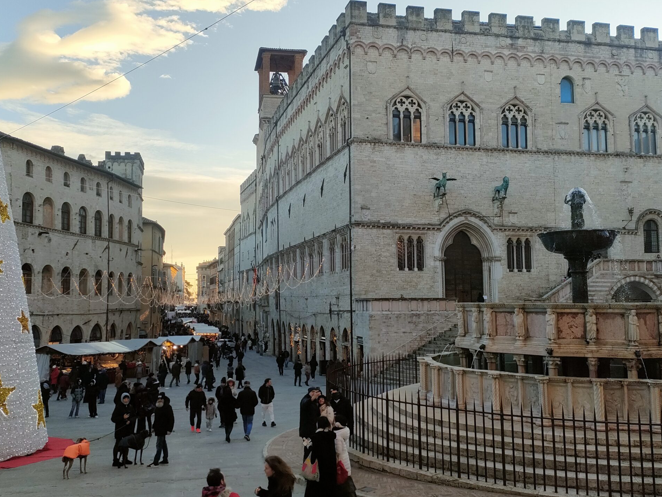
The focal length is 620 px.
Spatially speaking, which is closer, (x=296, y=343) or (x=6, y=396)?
(x=6, y=396)

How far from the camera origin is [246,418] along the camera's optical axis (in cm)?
1514

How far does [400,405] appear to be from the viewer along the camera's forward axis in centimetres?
1362

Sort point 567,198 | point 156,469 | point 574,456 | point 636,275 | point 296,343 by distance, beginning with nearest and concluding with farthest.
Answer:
1. point 574,456
2. point 156,469
3. point 567,198
4. point 636,275
5. point 296,343

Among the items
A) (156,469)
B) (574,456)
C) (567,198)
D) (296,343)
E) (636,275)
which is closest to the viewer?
(574,456)

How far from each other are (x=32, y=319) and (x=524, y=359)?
29566 mm

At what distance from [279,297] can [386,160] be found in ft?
63.6

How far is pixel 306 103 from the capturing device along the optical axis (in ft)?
129

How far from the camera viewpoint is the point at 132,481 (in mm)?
11109

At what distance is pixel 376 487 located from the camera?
33.2 feet

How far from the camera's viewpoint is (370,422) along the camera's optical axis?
42.7 feet

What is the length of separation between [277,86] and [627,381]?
2079 inches

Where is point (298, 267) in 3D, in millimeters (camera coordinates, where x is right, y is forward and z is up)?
(-2228, 42018, -1239)

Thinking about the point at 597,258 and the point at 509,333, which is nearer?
the point at 509,333

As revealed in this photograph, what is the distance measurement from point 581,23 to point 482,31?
5.83m

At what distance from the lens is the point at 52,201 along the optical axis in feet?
120

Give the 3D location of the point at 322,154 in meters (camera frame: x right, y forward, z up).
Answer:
(-0.47, 36.03, 5.45)

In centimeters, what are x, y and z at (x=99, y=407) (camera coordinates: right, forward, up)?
(-795, 2128, -547)

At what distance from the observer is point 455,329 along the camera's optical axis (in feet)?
91.8

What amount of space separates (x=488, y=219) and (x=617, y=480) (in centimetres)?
2327

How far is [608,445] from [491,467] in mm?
1860

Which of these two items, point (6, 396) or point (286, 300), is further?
point (286, 300)

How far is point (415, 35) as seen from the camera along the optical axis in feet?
103
